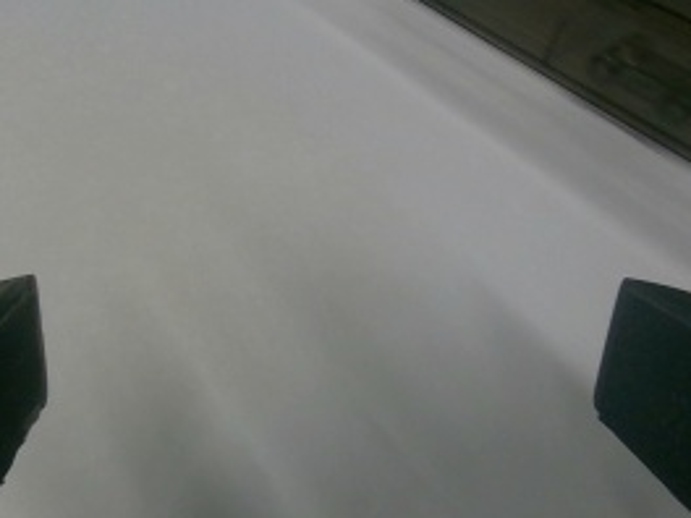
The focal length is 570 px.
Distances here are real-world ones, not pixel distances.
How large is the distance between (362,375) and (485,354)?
0.033m

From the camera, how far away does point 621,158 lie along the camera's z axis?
0.202 m

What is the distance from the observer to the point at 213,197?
7.04 inches

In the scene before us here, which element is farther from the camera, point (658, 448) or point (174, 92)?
point (174, 92)

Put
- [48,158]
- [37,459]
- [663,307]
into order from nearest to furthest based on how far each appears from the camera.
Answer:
1. [663,307]
2. [37,459]
3. [48,158]

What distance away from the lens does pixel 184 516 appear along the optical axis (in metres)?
0.124

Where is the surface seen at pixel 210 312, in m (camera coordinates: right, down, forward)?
(-0.038, 0.015, 0.155)

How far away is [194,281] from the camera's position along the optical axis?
16.0cm

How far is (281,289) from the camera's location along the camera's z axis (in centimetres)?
16.1

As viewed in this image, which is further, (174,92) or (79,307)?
(174,92)

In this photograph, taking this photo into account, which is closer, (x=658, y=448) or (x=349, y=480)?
(x=658, y=448)

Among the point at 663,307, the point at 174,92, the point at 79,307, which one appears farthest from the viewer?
the point at 174,92

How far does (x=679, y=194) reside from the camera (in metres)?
0.194

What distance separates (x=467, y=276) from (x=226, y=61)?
12.5cm

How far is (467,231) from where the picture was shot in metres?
0.179

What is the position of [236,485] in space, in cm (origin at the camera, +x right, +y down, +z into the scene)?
(-2.5, 5.3, 12.9)

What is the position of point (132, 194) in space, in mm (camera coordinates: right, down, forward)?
(-69, -21, 177)

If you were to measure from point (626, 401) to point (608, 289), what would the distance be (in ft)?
0.287

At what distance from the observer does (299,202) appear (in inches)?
7.09

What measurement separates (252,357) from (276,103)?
0.331 ft

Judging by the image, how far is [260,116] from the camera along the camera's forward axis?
202mm

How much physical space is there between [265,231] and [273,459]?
0.069m

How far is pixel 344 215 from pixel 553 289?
63mm
